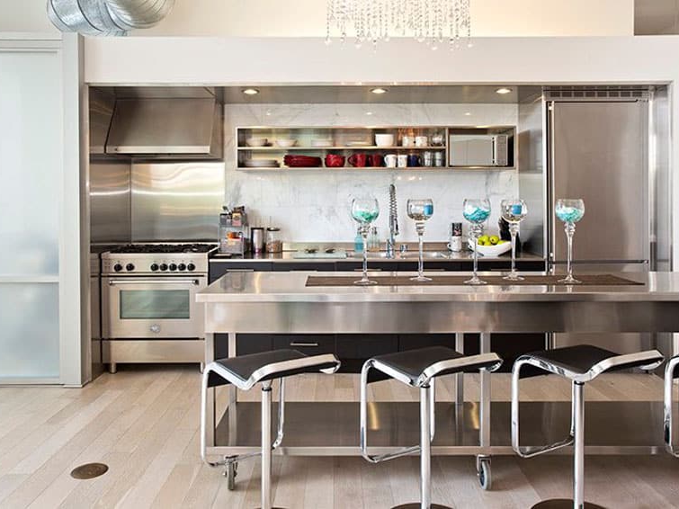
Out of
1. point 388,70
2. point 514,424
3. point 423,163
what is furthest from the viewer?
point 423,163

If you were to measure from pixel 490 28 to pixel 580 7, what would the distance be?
73 cm

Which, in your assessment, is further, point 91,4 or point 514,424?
point 91,4

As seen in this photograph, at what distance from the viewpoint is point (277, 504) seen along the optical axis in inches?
112

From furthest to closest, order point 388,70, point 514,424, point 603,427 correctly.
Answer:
point 388,70 → point 603,427 → point 514,424

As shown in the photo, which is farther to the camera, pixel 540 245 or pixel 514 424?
pixel 540 245

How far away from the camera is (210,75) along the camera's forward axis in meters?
4.93

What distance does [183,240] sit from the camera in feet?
19.8

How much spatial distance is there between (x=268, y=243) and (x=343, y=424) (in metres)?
2.87

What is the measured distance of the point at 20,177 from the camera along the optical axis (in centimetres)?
481

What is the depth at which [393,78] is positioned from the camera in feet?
16.1

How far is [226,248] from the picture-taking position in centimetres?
553

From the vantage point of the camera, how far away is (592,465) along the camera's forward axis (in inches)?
129

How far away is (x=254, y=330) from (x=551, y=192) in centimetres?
306

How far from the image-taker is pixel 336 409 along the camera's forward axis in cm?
346

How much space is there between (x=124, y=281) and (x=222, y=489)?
2576mm

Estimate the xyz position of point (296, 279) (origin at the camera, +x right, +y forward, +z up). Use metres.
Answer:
(-0.20, 3.28, -0.12)

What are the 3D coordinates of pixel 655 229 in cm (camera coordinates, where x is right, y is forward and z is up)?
(235, 510, 18)

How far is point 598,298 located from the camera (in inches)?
106

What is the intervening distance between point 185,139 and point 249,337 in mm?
1617

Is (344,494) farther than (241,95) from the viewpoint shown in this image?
No

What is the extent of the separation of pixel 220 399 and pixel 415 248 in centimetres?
233

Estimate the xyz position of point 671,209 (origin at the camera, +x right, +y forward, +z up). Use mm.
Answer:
(2400, 4943, 329)
